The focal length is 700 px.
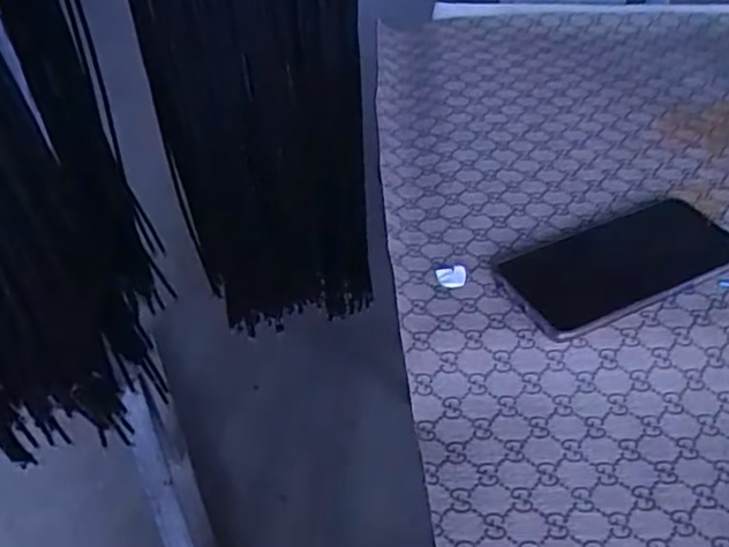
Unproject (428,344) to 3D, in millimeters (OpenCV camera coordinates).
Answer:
(38, 42, 412)

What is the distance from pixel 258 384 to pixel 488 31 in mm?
828

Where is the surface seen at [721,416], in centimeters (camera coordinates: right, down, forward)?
(19.5, 7.8, 37.5)

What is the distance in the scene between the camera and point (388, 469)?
3.772ft

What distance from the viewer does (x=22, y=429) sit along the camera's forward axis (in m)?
0.844

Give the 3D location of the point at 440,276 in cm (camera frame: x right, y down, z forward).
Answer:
(4.8, 0.2, 44.7)

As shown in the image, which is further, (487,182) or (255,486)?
(255,486)

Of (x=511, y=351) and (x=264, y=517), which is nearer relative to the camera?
(x=511, y=351)

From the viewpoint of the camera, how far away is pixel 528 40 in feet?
2.178

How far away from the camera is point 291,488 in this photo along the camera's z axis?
1.186 metres

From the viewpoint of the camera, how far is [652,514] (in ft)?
1.127

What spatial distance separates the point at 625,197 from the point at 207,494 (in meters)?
0.928

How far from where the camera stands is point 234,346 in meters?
1.366

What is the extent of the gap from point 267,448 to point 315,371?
16.2 centimetres

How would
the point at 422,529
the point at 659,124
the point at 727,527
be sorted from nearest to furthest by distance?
the point at 727,527 < the point at 659,124 < the point at 422,529

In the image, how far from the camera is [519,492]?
1.166 feet

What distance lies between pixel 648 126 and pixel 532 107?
0.096 metres

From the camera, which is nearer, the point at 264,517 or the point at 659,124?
the point at 659,124

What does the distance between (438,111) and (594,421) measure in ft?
1.014

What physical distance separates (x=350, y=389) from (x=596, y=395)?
0.902m

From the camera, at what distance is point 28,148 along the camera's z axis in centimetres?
59.2

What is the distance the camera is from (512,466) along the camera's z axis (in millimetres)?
365

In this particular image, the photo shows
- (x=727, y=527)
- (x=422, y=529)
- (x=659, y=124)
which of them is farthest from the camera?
(x=422, y=529)
